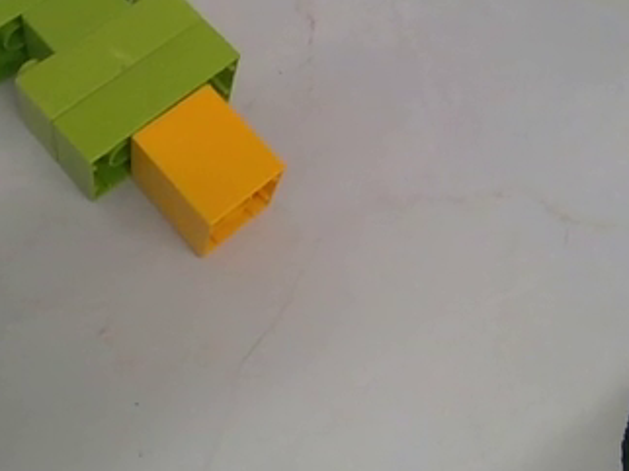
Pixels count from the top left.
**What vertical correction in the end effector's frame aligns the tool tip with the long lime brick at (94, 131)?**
down 3.0 cm

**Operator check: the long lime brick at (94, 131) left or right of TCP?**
left

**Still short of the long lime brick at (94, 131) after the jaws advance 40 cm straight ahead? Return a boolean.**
false

